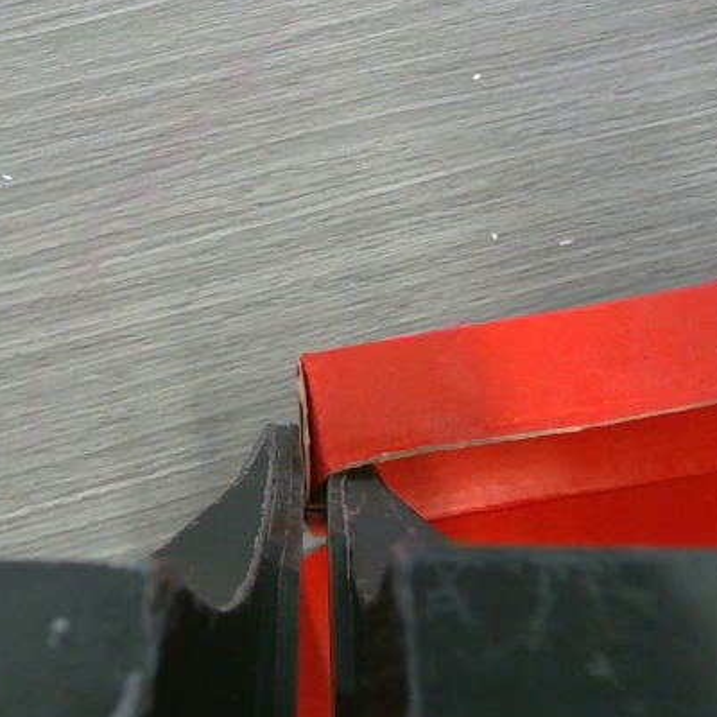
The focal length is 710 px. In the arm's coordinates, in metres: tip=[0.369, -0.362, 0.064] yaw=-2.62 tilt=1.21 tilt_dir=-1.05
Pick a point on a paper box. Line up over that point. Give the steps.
Paper box: pixel (597, 366)
Spot straight below the gripper: (313, 450)
Offset right in the image ≈ 0.047 m
Offset up in the image ≈ 0.006 m
Image right, in the arm's axes = (cos(yaw), sin(yaw)) = (cos(-2.62), sin(-2.62)) = (-0.867, -0.498)
Image up, in the arm's axes = (-sin(yaw), cos(yaw)) = (0.498, -0.867)
Move = offset right · image right + offset up · image up = 0.047 · (-0.867, -0.498) + 0.006 · (0.498, -0.867) = (-0.038, -0.029) m
Target = tip + move = (0.369, -0.362) + (-0.038, -0.029) = (0.331, -0.391) m
Distance to move = √((-0.038)² + (-0.029)²) = 0.048 m
Already lined up (within 0.02 m)? 0.048 ≥ 0.02, so no
